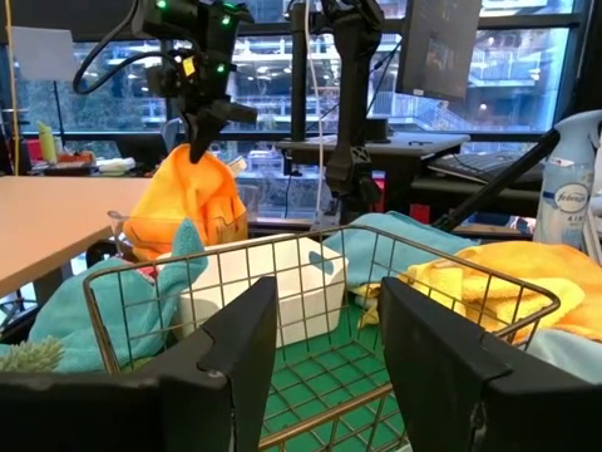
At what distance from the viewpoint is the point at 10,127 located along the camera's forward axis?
2054 mm

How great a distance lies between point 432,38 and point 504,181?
0.476 metres

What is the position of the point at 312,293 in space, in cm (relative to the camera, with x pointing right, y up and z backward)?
(1.2, -7.1, -42.8)

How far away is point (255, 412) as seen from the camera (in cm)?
7.8

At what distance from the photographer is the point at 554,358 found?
305 mm

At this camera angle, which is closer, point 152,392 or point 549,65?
point 152,392

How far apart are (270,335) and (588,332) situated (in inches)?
15.28

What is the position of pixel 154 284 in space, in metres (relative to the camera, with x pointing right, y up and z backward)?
(-0.134, -0.053, -0.365)

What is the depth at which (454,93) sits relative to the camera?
1.185 meters

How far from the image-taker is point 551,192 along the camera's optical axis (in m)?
0.594

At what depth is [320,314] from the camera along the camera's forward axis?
439 millimetres

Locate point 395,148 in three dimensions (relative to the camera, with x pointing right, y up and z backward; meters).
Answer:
(0.255, 0.209, -1.115)

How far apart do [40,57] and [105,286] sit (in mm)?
2947

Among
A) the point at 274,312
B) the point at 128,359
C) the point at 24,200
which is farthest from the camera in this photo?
the point at 24,200

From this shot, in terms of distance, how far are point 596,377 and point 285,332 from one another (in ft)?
0.858

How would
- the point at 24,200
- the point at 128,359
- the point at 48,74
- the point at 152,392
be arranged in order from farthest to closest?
the point at 48,74 → the point at 24,200 → the point at 128,359 → the point at 152,392

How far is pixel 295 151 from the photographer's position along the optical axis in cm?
119.9

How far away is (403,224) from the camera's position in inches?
22.40

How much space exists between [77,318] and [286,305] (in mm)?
216

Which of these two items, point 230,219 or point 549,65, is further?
point 549,65

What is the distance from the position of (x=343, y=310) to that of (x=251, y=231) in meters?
0.342

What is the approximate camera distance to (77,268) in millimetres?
711
